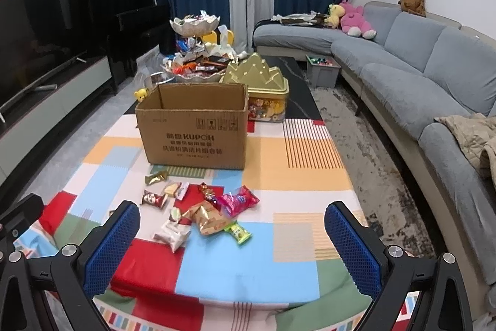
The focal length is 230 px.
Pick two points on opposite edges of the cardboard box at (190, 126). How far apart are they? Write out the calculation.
Physical size ≈ 20.6 cm
Opposite edges: (189, 166), (192, 83)
Size in pixels = √((192 − 189)² + (166 − 83)²) = 83 px
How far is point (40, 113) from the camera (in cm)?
101.6
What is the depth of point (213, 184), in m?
0.476
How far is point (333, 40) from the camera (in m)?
1.825
